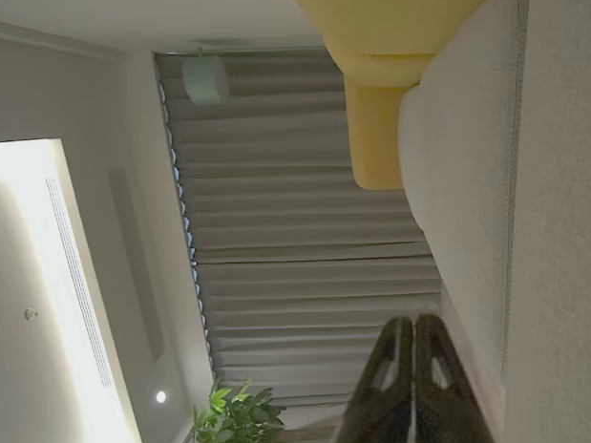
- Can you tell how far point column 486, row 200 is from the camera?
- Close to 59cm.
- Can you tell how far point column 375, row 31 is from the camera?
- Close to 114cm.
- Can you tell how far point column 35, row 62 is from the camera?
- Close to 315cm.
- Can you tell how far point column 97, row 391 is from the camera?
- Close to 330cm.
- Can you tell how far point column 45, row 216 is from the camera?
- Close to 306cm.
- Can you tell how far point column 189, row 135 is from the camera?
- Close to 403cm.
